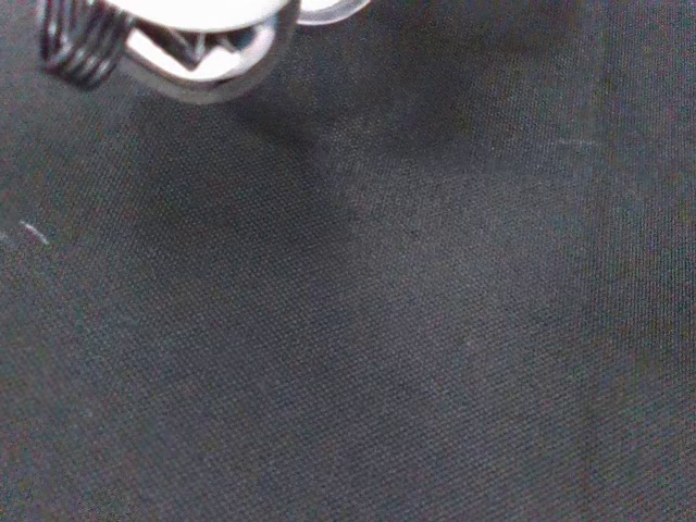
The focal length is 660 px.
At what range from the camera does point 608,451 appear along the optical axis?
11.2cm

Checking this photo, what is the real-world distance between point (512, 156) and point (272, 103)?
0.049 metres

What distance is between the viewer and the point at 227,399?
10.6 centimetres

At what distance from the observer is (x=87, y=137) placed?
0.399ft

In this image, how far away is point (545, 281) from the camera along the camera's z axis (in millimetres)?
124

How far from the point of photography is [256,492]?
101 millimetres

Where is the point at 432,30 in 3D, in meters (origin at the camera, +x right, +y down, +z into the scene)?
(0.018, -0.051, 0.146)

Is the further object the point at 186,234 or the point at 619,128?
the point at 619,128

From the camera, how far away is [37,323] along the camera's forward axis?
10.6 centimetres

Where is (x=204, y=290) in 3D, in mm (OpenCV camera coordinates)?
(-25, 5, 113)

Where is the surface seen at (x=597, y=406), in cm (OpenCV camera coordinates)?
(4.2, 2.5, 11.5)

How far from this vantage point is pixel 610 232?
13.1 cm

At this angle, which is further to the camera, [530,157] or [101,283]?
[530,157]

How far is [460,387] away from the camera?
0.112 metres

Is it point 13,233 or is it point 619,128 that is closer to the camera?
point 13,233

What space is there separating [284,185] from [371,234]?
0.061ft

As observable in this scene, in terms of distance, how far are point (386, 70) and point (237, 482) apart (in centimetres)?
8.6

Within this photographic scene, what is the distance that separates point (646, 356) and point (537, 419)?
2.5cm

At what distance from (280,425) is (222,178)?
46mm

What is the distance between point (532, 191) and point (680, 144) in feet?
0.125

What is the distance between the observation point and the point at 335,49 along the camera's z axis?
0.140m
